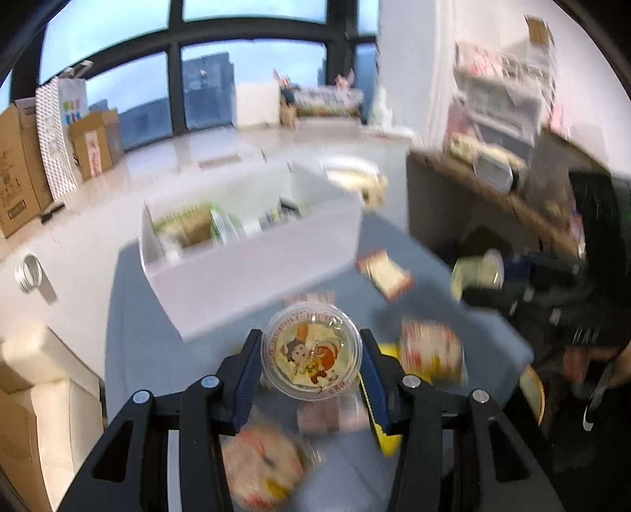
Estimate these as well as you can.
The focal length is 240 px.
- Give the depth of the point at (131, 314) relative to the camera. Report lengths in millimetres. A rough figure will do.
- 291 mm or so.
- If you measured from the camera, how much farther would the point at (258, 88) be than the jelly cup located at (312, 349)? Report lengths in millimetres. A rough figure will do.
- The point at (258, 88) is farther by 528 mm.
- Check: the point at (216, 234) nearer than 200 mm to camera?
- nope
